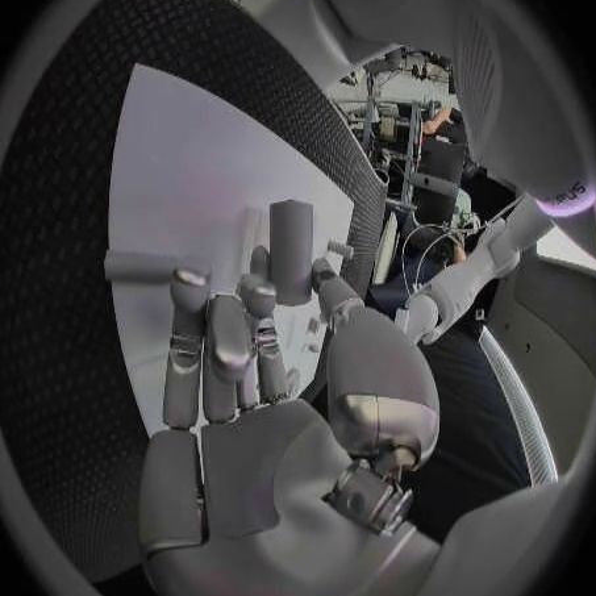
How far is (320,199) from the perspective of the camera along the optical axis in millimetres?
241

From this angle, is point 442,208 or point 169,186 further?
point 442,208

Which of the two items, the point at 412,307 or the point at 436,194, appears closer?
the point at 412,307

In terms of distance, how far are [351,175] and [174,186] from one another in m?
0.33

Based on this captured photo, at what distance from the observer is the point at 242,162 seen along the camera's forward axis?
13.1 centimetres

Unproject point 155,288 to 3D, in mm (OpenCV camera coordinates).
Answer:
(-103, -5, 102)

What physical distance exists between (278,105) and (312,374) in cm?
44.4

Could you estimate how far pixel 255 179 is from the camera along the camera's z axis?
147 mm

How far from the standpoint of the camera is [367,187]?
0.41 metres

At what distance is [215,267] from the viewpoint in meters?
0.14

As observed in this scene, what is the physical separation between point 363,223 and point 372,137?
102.9cm

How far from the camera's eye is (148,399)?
111mm

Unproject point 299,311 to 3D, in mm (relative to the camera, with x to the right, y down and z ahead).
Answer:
(2, 17, 283)

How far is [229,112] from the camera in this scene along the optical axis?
0.10 metres

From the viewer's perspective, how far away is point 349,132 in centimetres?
26.4

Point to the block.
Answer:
(291, 251)

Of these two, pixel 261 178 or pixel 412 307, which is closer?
pixel 261 178

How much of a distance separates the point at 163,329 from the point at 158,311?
1.4 centimetres
